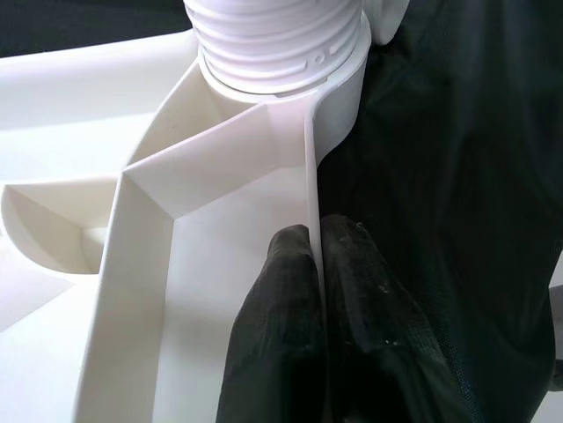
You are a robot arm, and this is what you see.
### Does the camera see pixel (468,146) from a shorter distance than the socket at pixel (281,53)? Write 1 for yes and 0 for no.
0

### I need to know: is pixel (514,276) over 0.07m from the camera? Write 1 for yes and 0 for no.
1

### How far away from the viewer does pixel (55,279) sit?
approx. 11.6cm

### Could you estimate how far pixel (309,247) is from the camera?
approx. 7.6cm

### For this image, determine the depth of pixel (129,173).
approx. 11.6cm

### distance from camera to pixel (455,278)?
approx. 10.1cm

